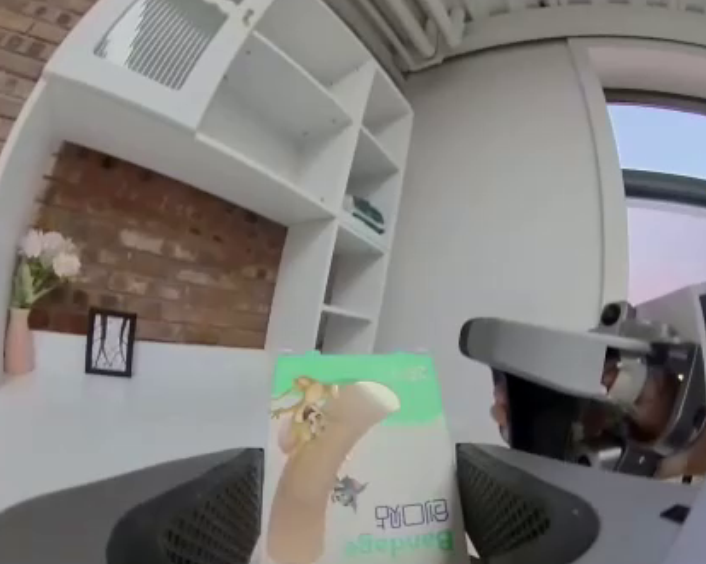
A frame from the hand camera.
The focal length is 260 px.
In this picture, how far from the camera is the point at (254, 242)?
Answer: 0.900 m
Camera-to-point at (469, 86) range?
Answer: 1.283 m
What distance separates the green-and-white cardboard bandage box @ (355, 486) from the point at (435, 493)?
Answer: 0.023 m
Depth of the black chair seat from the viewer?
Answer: I'd need a view that shows the black chair seat, and this one doesn't.
